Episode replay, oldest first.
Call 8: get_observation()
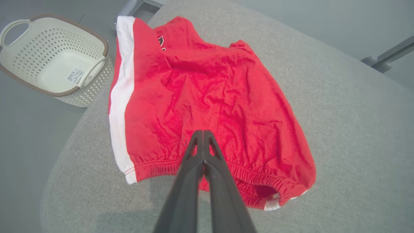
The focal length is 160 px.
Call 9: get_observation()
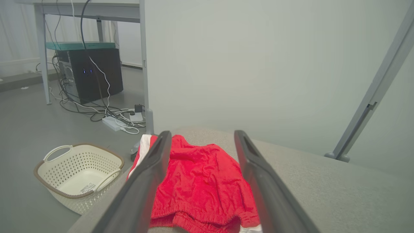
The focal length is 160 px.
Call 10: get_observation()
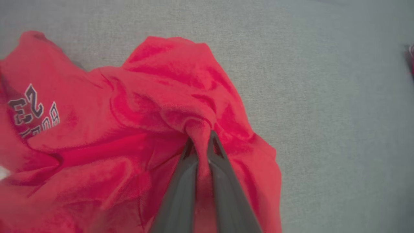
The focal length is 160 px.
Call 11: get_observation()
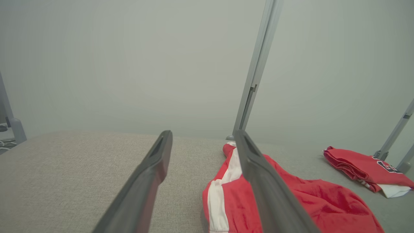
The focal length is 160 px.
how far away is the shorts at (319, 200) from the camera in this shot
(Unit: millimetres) 225
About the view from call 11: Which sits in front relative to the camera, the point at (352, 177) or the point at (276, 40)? point at (352, 177)
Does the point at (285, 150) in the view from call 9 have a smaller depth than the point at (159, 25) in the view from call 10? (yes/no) no
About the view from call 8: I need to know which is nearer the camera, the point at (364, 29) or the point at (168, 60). point at (168, 60)
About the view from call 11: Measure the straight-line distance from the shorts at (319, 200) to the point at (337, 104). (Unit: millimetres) 812
